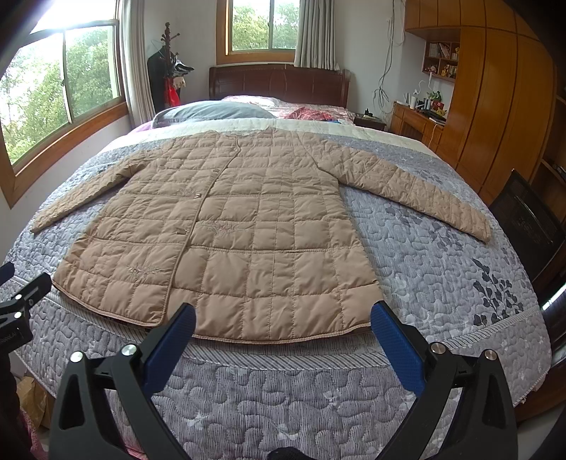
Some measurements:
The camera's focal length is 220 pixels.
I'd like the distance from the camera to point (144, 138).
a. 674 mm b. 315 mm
a.

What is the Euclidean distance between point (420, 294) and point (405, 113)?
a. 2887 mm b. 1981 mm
a.

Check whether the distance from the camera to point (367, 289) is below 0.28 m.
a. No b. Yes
b.

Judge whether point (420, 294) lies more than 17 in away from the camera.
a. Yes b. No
b.

